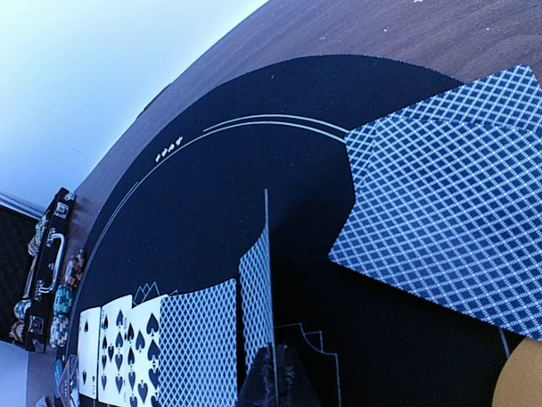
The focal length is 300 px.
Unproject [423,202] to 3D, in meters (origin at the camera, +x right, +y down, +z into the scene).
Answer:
(0.052, 0.000, 0.094)

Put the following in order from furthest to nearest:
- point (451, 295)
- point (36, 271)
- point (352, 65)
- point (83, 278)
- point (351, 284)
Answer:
point (36, 271), point (83, 278), point (352, 65), point (351, 284), point (451, 295)

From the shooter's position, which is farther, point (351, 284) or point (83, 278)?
point (83, 278)

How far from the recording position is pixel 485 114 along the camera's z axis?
0.286ft

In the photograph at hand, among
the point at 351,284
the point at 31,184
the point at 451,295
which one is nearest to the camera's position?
the point at 451,295

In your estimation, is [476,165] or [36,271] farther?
[36,271]

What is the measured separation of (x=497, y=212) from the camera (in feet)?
0.248

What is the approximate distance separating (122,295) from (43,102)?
0.359 metres

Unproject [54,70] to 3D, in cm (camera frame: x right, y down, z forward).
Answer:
(-30.3, -18.3, 32.0)

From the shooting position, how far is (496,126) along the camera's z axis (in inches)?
3.25

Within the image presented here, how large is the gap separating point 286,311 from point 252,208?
5.8cm

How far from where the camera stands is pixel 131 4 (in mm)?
271

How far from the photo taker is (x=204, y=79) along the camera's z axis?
0.278 meters

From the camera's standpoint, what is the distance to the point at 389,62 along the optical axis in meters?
0.132

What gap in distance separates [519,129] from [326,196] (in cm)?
8.2

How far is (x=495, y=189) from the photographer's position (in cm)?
7.8

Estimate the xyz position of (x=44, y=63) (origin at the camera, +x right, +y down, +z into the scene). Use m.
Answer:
(-0.316, -0.191, 0.306)

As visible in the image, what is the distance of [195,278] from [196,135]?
118 mm

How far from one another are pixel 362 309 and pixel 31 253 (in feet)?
2.287

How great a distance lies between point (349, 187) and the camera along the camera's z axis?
122 mm

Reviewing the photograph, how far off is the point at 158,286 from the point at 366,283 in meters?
0.138

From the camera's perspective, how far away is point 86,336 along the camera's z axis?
23.6 centimetres

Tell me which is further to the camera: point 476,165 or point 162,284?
point 162,284
